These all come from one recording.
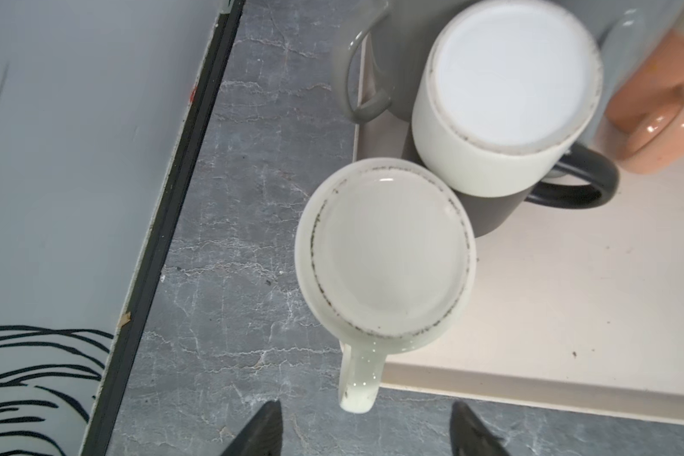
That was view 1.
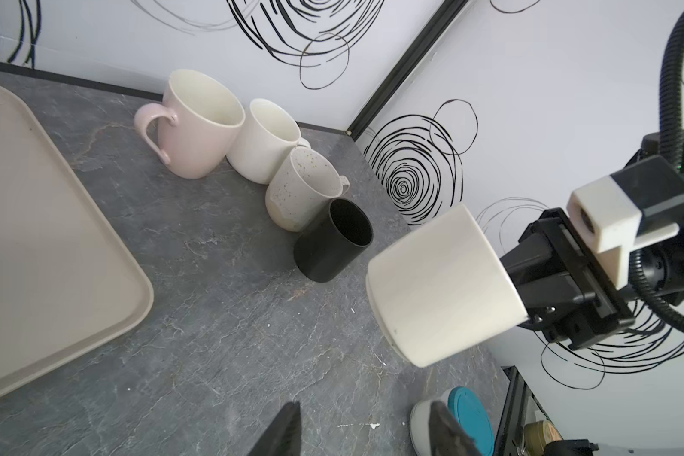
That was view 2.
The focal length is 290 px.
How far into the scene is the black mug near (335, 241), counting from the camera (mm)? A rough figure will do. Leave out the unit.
380
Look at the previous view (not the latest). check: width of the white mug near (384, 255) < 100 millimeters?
Yes.
